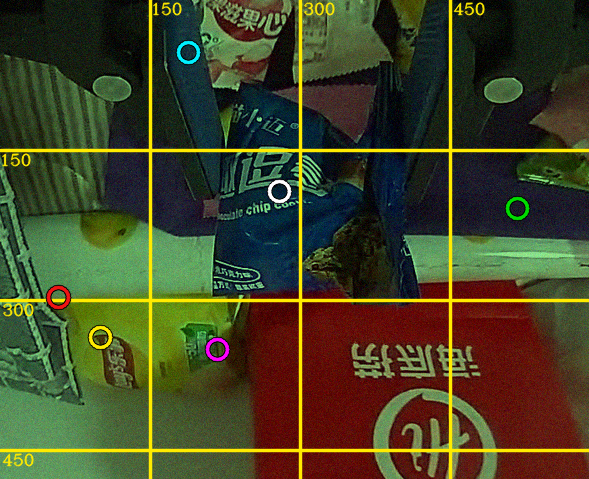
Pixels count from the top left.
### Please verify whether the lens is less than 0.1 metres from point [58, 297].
No.

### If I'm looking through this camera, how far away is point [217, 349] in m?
0.375

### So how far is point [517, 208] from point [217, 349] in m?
0.240

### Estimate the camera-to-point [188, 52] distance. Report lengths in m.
0.088

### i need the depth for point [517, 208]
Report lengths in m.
0.337

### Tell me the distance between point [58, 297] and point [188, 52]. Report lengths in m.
0.296

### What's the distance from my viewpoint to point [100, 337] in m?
0.371

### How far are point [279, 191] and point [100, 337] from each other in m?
0.310

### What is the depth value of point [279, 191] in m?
0.110

